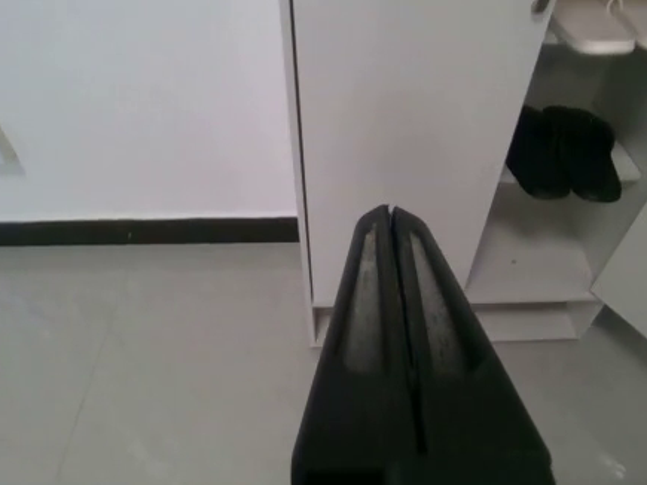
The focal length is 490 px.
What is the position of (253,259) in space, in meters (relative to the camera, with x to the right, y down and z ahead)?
(-0.163, 0.040, 1.156)

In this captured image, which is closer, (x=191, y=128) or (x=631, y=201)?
(x=631, y=201)

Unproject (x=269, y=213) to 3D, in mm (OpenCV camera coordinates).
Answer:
(-121, -66, 1122)

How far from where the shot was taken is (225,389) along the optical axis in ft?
3.16

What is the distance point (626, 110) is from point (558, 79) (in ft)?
0.44

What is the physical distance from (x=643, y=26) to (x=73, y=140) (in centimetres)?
97.4

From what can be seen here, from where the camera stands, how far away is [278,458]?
2.878 feet

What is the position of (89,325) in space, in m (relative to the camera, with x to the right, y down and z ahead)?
(-0.494, 0.175, 1.059)

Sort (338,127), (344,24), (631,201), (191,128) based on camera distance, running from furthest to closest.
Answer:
(191,128)
(631,201)
(338,127)
(344,24)

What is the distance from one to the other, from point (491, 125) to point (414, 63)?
138 mm

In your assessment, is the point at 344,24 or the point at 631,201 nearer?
the point at 344,24

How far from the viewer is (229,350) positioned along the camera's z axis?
1.01 metres

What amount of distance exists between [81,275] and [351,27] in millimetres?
910

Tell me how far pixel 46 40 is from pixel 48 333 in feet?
1.90

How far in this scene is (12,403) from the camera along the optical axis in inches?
37.61

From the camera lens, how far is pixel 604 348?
100.2cm

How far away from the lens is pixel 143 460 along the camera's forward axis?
0.88 m

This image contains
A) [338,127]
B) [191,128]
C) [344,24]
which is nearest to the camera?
[344,24]

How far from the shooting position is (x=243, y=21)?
810mm

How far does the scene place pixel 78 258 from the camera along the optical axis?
1171mm

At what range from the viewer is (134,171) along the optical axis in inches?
40.93

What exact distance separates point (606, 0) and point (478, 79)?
22.9cm
